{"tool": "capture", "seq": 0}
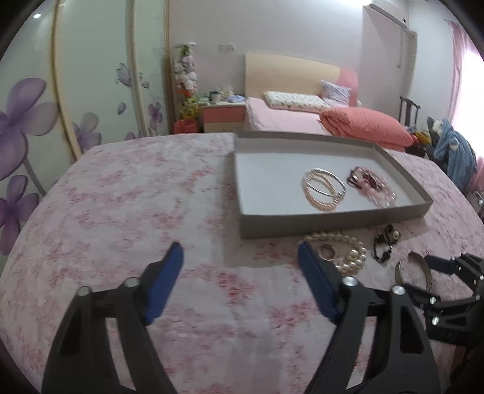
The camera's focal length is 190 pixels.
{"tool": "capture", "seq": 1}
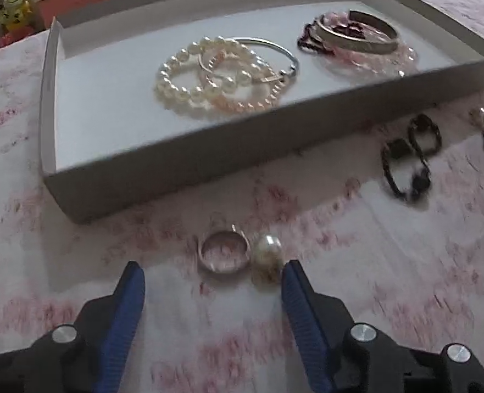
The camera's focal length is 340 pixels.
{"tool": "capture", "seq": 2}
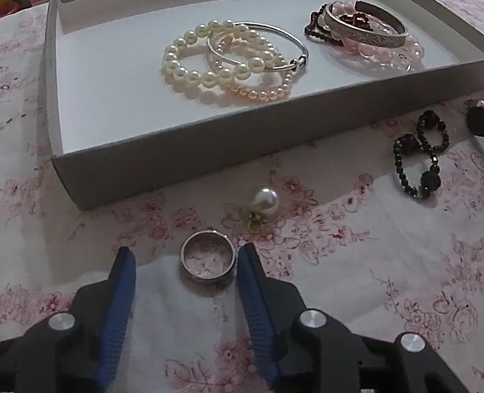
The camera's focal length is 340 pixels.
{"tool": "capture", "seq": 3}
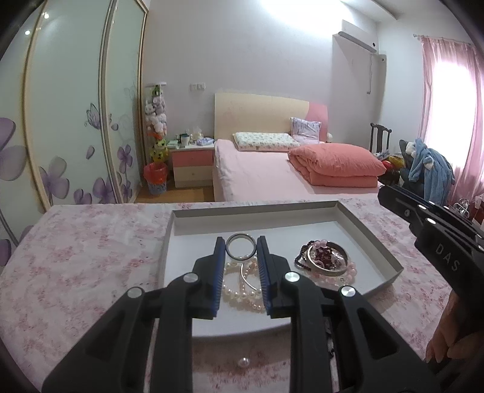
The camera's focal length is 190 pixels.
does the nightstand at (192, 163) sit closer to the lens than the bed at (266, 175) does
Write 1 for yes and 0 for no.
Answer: 0
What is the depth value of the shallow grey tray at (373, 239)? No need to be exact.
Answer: 25 cm.
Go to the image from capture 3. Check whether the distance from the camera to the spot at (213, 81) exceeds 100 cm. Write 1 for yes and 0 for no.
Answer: 1
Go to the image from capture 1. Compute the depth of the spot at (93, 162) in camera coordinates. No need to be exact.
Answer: 12 cm.
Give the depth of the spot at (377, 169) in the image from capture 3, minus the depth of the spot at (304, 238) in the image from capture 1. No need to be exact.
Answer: 100 cm.
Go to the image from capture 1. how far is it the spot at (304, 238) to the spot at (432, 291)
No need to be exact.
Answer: 6 cm.
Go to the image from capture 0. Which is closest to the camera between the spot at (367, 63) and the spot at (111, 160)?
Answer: The spot at (111, 160).
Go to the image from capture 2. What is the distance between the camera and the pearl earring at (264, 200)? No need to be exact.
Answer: 14 cm.
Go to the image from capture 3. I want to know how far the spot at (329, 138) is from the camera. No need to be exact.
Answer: 224 cm.
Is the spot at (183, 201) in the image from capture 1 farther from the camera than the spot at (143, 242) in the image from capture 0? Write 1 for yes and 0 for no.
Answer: 0
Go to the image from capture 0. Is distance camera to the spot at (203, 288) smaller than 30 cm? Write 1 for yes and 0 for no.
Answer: 1
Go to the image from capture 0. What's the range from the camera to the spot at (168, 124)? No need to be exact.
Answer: 194 cm.
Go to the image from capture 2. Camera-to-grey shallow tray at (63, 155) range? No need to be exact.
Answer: 11 cm.
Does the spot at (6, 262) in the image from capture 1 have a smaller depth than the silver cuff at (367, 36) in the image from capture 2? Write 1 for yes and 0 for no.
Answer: 1
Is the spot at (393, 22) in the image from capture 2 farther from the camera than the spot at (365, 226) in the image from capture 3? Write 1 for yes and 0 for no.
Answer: 0
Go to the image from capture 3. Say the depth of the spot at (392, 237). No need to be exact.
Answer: 29 cm.
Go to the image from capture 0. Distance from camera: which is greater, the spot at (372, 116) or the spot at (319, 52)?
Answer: The spot at (319, 52).
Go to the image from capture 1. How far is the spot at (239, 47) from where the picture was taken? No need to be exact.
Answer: 21 cm.
